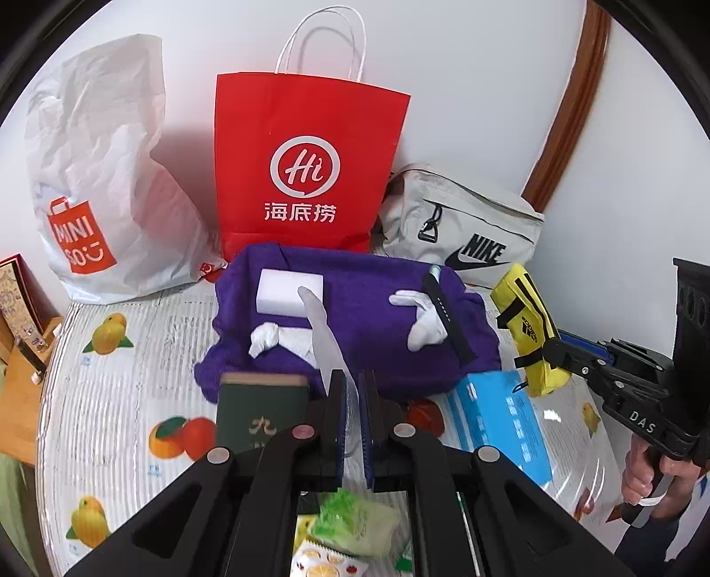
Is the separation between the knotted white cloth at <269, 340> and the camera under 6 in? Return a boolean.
false
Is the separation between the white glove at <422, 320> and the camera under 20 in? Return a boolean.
true
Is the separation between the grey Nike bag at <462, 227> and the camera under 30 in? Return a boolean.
true
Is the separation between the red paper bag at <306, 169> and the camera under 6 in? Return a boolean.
false
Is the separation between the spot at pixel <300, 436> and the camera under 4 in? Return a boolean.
true
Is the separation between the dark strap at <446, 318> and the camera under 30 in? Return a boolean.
true
